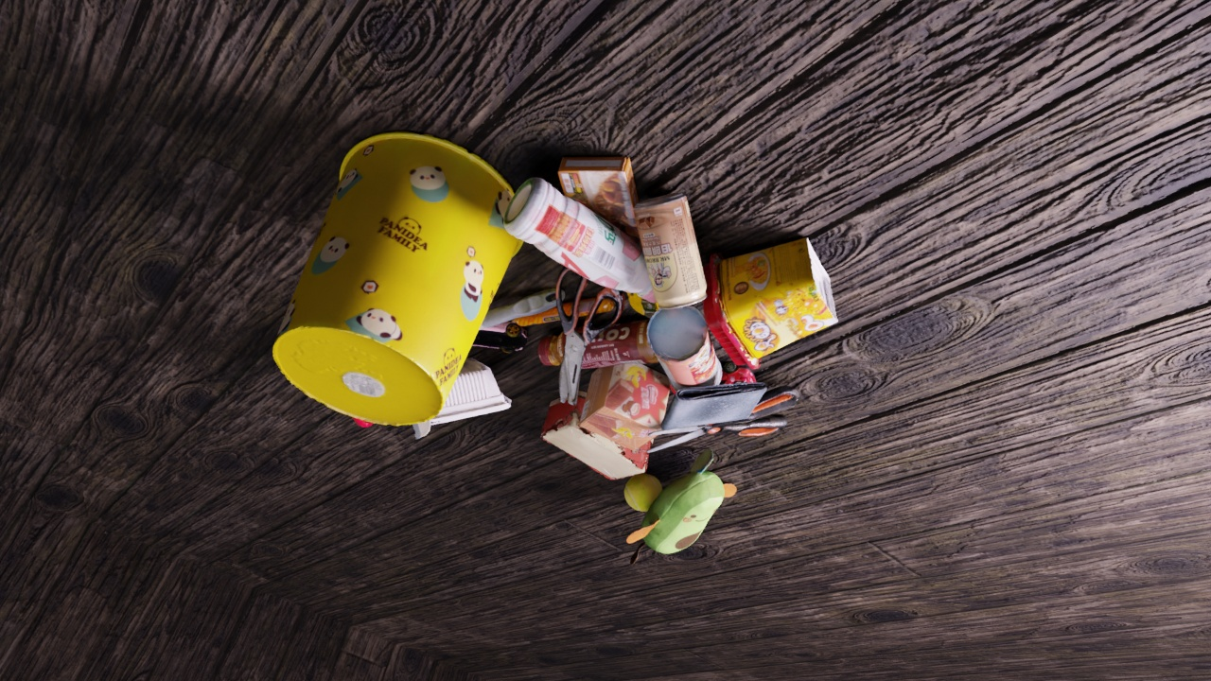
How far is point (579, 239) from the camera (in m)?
0.917
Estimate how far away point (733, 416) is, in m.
1.198
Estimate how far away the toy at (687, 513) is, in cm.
142.3
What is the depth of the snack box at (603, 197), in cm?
97.0
